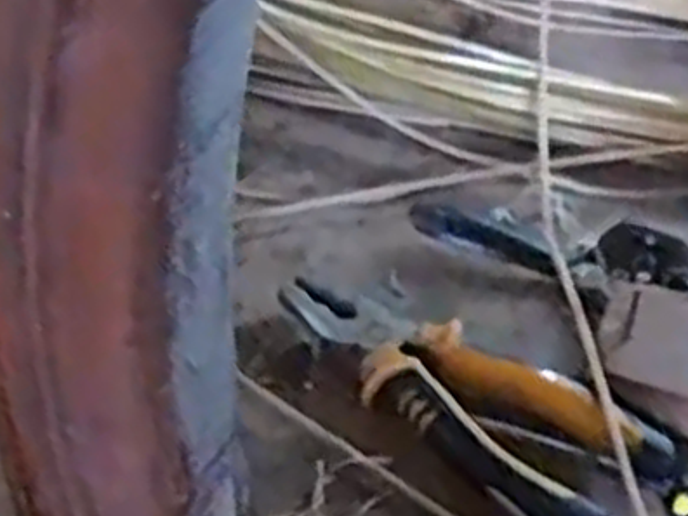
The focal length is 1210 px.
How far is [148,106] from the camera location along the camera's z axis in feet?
0.596

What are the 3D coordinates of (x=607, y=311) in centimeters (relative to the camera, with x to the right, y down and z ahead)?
(10.8, 2.2, 50.0)

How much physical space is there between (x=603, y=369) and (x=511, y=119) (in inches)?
6.82

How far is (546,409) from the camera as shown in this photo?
1.540 ft

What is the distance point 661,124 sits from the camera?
600mm

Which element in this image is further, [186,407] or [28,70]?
[186,407]

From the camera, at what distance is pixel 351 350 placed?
47.5cm

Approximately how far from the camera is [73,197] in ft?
0.619

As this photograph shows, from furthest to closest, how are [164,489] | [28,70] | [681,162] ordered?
[681,162]
[164,489]
[28,70]

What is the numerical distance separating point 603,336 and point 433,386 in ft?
0.248

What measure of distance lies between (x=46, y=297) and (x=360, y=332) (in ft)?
0.958

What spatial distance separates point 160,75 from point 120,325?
4.6cm

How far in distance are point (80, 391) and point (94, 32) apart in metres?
0.067

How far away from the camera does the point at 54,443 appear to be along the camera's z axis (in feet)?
0.709

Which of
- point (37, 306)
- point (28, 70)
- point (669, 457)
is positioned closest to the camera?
point (28, 70)

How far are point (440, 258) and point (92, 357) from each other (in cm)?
34.8

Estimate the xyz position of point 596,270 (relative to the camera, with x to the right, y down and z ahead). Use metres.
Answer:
(0.109, 0.005, 0.525)

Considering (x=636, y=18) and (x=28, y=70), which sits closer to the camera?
(x=28, y=70)

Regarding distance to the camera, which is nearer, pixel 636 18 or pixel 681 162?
pixel 681 162

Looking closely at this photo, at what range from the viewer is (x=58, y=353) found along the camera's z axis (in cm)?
20.5

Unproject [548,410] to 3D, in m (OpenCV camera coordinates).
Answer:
(0.079, 0.059, 0.469)

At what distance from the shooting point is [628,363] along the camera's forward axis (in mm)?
478

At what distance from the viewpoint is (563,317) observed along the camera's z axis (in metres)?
0.522
